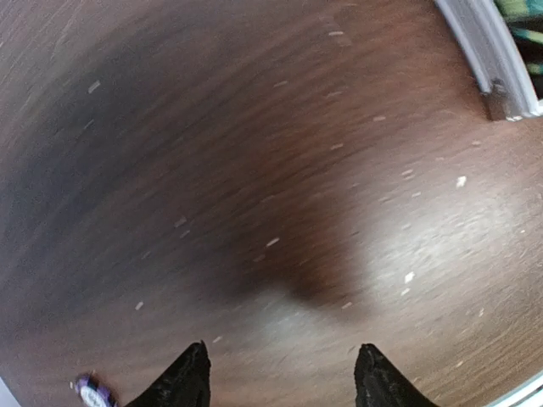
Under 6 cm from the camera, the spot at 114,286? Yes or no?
No
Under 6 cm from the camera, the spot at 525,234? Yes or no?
No
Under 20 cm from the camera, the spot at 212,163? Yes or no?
Yes
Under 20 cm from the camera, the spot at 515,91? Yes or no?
Yes
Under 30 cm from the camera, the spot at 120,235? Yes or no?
Yes
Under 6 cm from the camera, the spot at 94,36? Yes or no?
No
